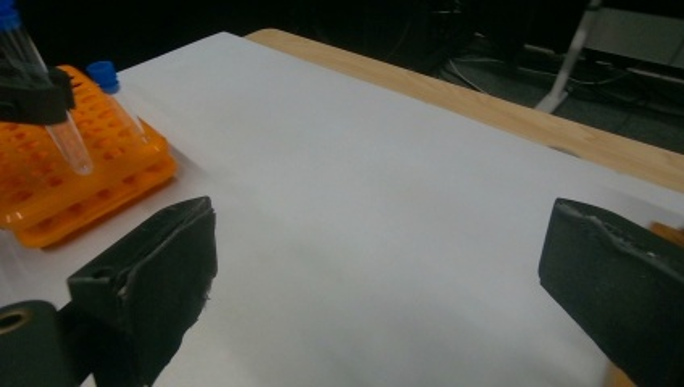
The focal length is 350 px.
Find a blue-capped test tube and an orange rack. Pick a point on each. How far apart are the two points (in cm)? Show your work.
Blue-capped test tube: pixel (100, 70), depth ≈ 24.6 cm
Orange rack: pixel (54, 199), depth ≈ 25.2 cm
Difference in the image plane ≈ 9.9 cm
Depth difference = 25.2 - 24.6 = 0.6 cm
Total distance = √(difference in the image plane² + depth difference²) = √(9.9² + 0.6²) = 9.9 cm
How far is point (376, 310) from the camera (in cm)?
23.2
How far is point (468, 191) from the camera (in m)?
0.307
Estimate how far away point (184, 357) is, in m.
0.215
